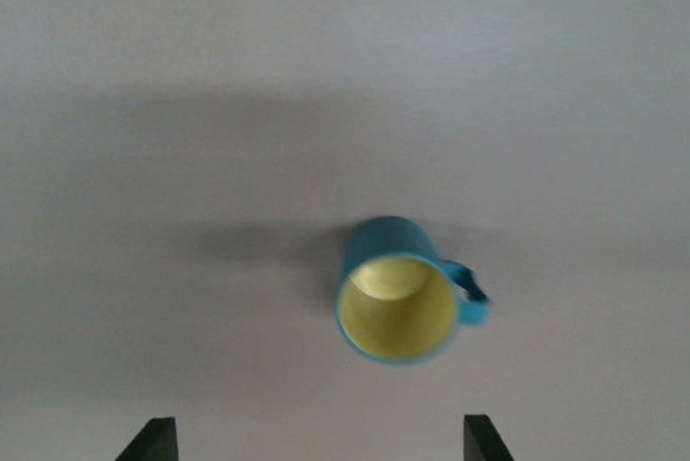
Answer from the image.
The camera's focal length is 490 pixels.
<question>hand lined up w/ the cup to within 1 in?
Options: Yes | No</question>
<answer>No</answer>
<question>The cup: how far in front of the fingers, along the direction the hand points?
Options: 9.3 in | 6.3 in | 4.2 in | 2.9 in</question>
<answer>9.3 in</answer>
